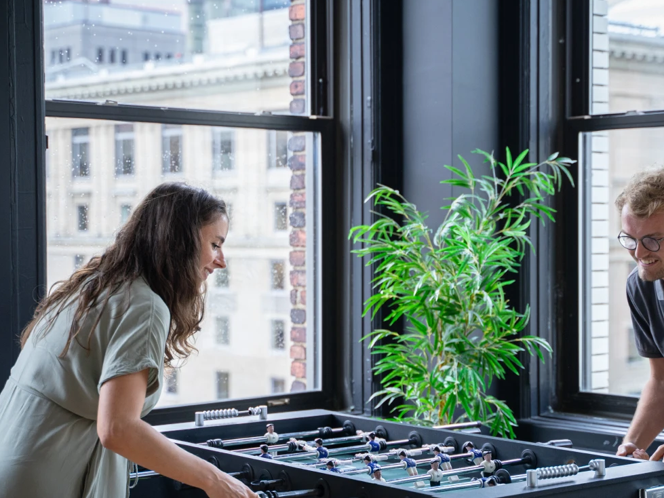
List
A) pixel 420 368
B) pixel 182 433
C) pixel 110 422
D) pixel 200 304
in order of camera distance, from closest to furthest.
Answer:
pixel 110 422
pixel 200 304
pixel 182 433
pixel 420 368

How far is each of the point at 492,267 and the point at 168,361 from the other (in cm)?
189

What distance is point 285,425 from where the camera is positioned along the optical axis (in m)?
3.40

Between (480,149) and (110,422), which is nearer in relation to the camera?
(110,422)

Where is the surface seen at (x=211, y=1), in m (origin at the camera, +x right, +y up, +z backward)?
(-0.52, 1.06, -4.37)

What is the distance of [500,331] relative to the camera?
4068 millimetres

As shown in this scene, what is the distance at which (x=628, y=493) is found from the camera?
7.92ft

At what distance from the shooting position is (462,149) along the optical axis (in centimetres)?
437

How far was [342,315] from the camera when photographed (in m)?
4.66

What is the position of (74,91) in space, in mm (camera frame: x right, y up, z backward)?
(-1002, 611, -3997)

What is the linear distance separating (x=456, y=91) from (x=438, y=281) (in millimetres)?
920

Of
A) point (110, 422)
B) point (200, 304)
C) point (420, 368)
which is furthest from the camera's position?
point (420, 368)

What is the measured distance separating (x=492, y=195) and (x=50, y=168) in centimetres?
173

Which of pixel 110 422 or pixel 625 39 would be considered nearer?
pixel 110 422

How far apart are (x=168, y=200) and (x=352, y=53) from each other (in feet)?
7.65

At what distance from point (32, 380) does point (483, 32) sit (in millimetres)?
2788

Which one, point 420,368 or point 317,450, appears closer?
point 317,450

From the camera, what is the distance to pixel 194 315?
8.20 ft

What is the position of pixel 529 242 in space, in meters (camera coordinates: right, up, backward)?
(0.76, 0.02, -3.88)

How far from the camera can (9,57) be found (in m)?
3.49

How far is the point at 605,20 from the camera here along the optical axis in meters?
4.37

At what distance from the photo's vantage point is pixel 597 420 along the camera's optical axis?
425 centimetres

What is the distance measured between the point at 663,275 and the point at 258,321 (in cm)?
212
